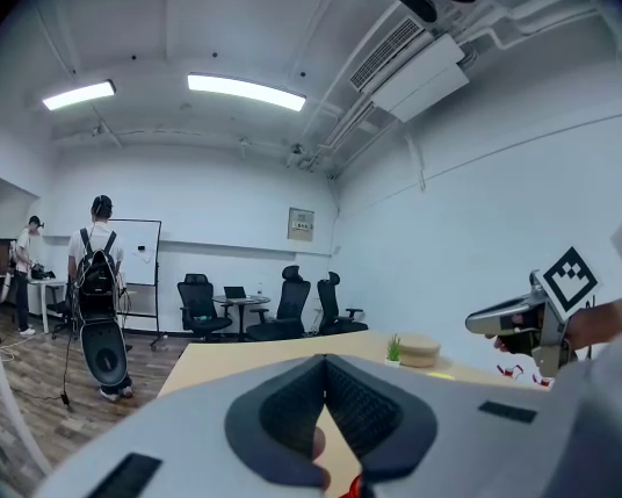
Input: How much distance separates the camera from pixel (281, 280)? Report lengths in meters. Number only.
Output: 2.81
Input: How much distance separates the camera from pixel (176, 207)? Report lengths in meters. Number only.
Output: 2.28
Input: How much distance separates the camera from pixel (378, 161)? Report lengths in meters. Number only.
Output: 2.27
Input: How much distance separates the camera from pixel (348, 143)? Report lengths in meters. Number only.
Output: 2.60
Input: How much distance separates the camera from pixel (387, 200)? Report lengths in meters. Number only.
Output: 2.07
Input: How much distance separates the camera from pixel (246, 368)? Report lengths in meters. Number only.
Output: 0.50
